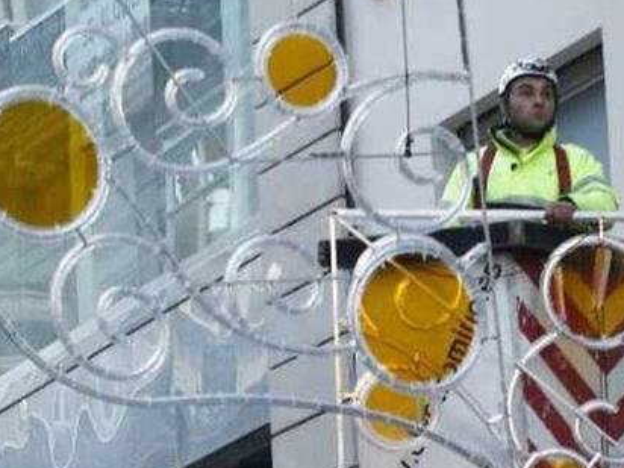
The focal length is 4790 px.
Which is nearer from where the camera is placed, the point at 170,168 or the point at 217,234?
the point at 170,168

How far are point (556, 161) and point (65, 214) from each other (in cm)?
289

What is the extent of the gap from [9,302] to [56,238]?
12.9 metres

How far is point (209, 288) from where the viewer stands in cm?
1968

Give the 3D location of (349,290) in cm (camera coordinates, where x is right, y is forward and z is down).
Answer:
(13, 1638, 19)

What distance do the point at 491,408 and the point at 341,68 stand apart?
1732 millimetres

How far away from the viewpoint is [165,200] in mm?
26281

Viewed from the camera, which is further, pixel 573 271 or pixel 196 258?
pixel 196 258

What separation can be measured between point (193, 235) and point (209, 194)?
0.94ft

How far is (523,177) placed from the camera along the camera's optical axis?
17.9m

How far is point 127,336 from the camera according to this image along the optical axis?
26058mm

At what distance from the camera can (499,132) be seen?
18094 millimetres

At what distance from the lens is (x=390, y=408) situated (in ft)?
57.2

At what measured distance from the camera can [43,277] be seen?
28.0 metres

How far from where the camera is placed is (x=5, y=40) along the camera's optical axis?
2849 cm

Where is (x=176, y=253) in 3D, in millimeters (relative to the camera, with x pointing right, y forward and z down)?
(-727, 25766, 106)

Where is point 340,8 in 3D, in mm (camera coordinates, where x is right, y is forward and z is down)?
(138, 23654, -1113)

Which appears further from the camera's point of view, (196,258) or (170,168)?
(196,258)

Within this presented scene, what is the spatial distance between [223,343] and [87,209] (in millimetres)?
9964

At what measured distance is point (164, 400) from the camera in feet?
50.8

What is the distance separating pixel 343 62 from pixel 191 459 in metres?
10.0
